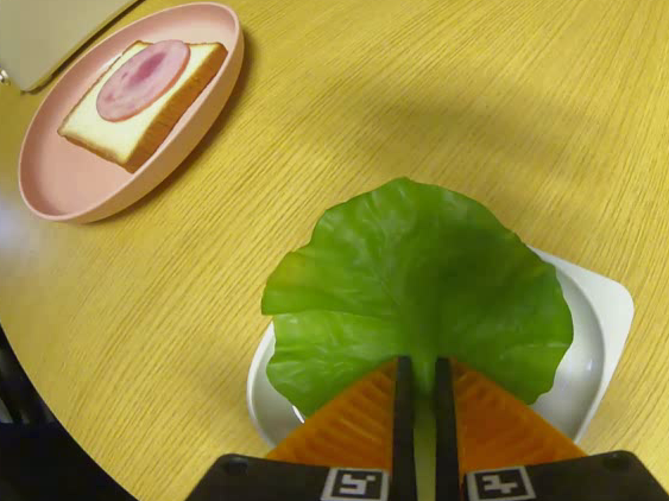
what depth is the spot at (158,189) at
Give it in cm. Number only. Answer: 23
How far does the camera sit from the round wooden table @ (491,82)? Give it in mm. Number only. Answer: 202
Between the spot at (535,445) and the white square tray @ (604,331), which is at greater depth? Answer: white square tray @ (604,331)
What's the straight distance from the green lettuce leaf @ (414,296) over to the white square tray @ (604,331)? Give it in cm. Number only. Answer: 9
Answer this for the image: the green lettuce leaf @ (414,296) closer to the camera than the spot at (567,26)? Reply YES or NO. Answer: YES
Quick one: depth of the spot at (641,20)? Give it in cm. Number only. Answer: 19
